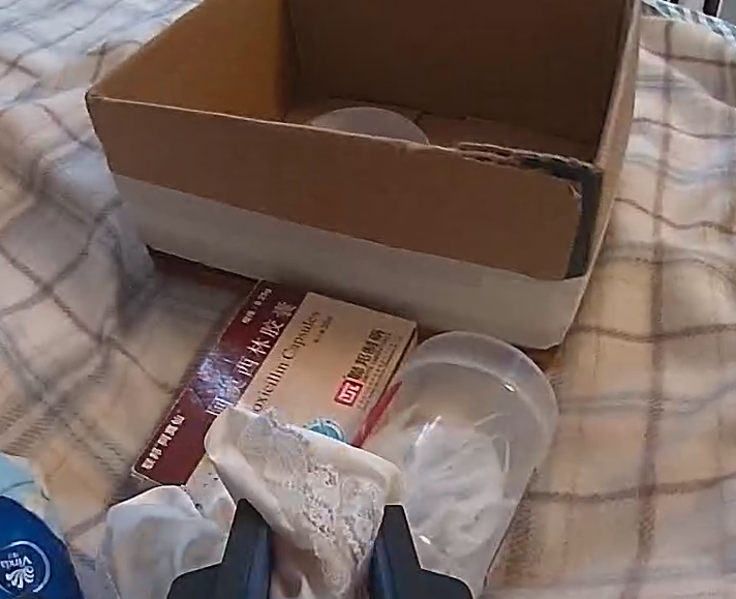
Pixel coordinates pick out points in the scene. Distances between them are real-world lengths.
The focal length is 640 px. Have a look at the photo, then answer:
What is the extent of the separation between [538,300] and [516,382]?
38mm

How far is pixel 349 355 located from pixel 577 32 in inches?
8.96

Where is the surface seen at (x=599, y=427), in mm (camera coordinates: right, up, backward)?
(93, -49, -239)

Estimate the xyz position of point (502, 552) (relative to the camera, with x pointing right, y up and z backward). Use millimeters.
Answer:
(49, -89, -210)

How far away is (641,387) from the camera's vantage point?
0.251 m

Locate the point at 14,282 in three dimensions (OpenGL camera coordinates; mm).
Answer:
(-178, 11, -289)

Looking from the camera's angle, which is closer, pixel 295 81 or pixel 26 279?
pixel 26 279

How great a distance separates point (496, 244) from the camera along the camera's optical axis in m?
0.220

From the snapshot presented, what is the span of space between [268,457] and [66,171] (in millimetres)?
273

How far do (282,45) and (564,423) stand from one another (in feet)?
0.954

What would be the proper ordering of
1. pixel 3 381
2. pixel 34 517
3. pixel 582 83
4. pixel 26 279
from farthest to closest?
1. pixel 582 83
2. pixel 26 279
3. pixel 3 381
4. pixel 34 517

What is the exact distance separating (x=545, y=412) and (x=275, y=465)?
13.0cm

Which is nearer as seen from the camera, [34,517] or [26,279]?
[34,517]

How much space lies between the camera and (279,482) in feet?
0.349

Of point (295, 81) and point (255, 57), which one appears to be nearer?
point (255, 57)

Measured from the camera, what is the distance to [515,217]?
0.684ft

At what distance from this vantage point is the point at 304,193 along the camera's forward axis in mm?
236

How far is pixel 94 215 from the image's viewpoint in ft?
1.019

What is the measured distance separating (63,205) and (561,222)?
256 millimetres

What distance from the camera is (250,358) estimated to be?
0.249 m

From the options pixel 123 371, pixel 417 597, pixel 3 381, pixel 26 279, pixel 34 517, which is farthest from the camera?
pixel 26 279

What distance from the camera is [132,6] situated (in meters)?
0.523

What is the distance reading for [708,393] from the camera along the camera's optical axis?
23.4cm
